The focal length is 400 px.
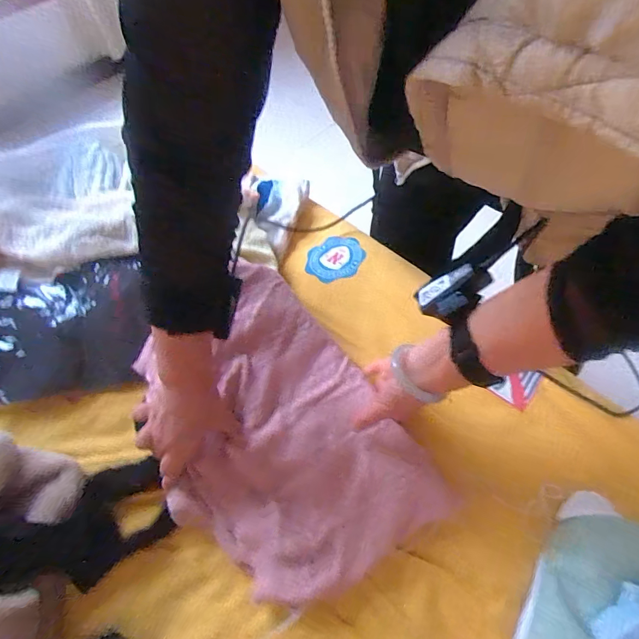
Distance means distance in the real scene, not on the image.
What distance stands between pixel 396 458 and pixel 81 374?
1.355 ft

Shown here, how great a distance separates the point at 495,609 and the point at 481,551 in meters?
0.052

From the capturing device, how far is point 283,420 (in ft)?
1.555

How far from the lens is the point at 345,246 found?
0.618 metres

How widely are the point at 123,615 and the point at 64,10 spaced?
74.41 inches

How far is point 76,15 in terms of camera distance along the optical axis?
148.3 cm

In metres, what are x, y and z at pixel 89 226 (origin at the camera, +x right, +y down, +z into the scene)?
(-0.311, -0.125, 0.539)

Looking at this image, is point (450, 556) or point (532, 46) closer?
point (532, 46)

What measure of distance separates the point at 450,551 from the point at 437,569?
2.3 cm

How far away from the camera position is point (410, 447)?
452 mm

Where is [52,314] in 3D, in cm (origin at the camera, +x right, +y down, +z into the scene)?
(-34.5, -0.6, 51.7)

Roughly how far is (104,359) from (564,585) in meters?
0.576

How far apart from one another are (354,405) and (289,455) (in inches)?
3.82

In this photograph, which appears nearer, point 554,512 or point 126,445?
point 554,512

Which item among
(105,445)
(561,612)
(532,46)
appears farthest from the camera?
(105,445)

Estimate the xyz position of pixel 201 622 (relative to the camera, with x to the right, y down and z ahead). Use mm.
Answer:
(-121, 309, 407)

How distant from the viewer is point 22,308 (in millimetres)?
524

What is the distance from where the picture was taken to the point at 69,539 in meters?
0.426

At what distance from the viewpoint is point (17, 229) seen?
1.792 feet

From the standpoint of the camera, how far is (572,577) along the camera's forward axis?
389mm

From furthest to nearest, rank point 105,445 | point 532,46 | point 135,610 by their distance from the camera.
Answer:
point 105,445 → point 135,610 → point 532,46

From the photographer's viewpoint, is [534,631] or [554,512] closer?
[534,631]

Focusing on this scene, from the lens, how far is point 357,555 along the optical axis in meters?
0.417
